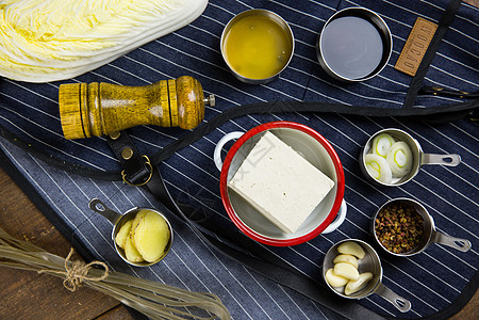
For my lab report, what is the width of the metal measuring cup near (x=415, y=156)?
a) 5.5 centimetres b) 3.2 centimetres c) 1.9 centimetres
a
the dried spice in measuring cup near (x=399, y=227), width
a) 2.8 centimetres b) 1.4 centimetres c) 5.7 centimetres
c
Exceeds 5.2 centimetres in width: the white tofu block near (x=280, y=182)?
a) Yes b) No
a
Can you tell how far the dried spice in measuring cup near (x=399, y=227) is from the camera?
a) 64.0 centimetres b) 124.1 centimetres
a
How wide does the garlic in measuring cup near (x=348, y=269) measure?
a) 5.8 centimetres b) 3.0 centimetres
a
Okay, and how long is the metal measuring cup near (x=415, y=156)?
a) 5.8 centimetres b) 1.7 centimetres c) 3.1 centimetres d) 11.0 centimetres
d
